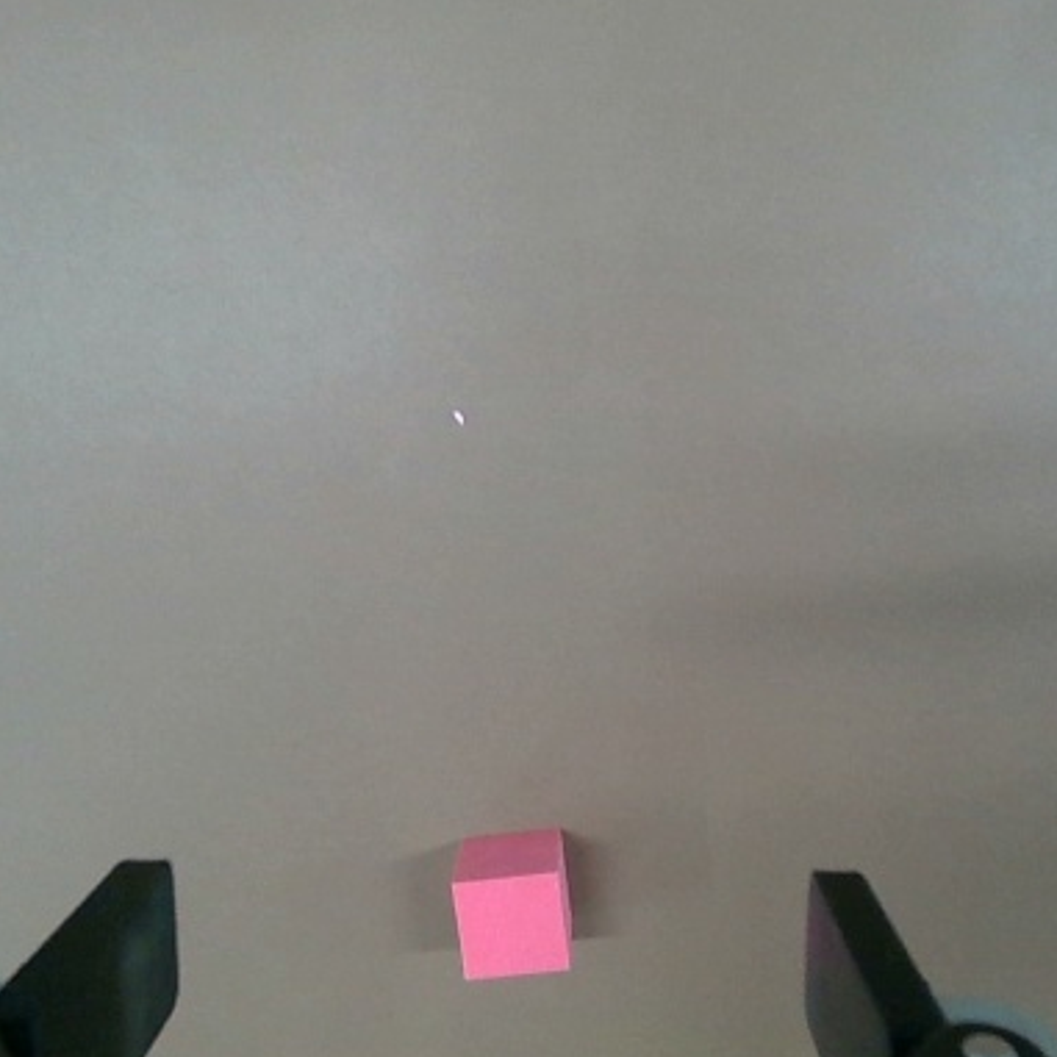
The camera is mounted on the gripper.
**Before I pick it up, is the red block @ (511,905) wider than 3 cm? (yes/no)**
yes

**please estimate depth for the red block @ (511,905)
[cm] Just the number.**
61

